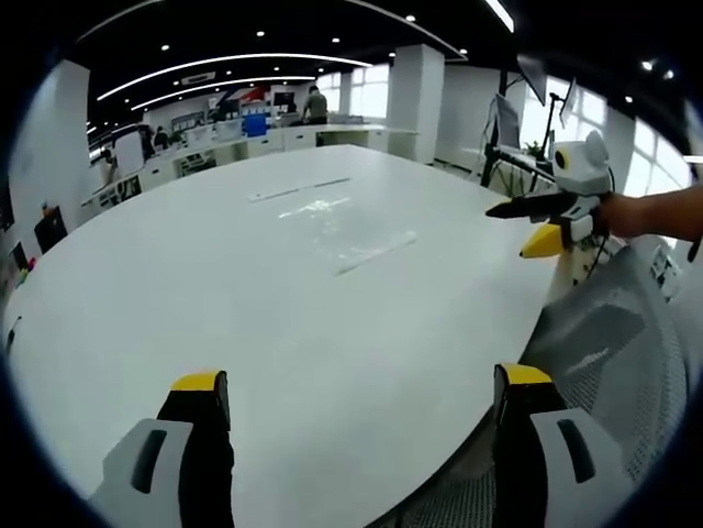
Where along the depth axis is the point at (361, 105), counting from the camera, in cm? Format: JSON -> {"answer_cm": 500.7}
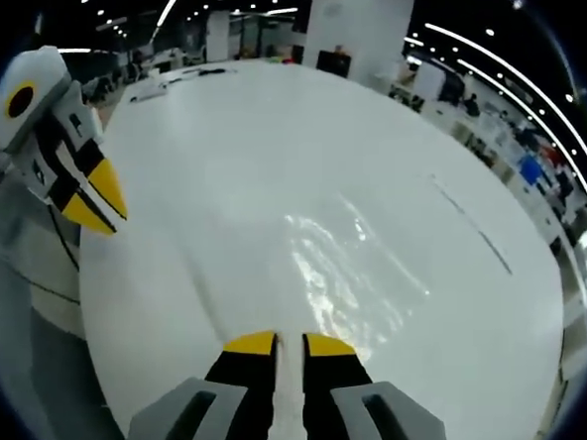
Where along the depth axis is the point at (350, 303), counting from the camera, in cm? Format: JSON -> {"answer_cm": 18.0}
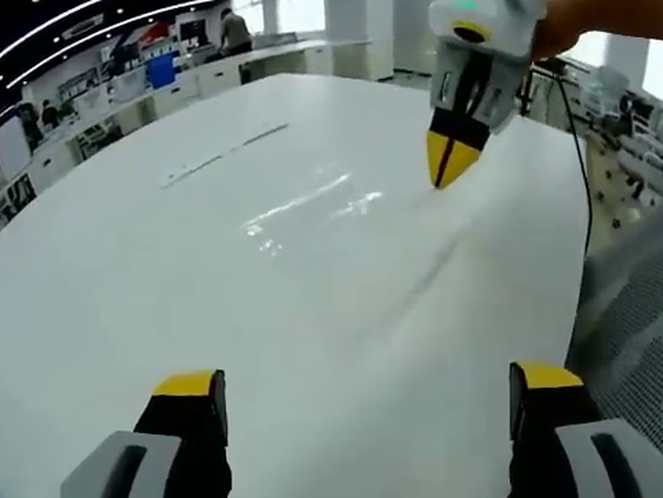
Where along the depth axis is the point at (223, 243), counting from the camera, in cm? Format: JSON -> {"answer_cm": 32.0}
